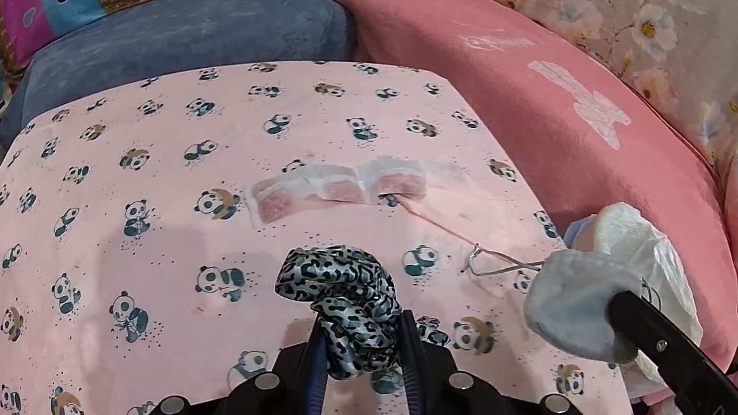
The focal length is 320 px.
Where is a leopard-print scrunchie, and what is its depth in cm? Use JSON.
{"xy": [344, 293], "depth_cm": 10.5}
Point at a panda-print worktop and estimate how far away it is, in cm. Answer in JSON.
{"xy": [150, 189], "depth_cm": 22.2}
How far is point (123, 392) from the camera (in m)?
0.141
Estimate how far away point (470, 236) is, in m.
0.261
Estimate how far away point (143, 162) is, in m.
0.235
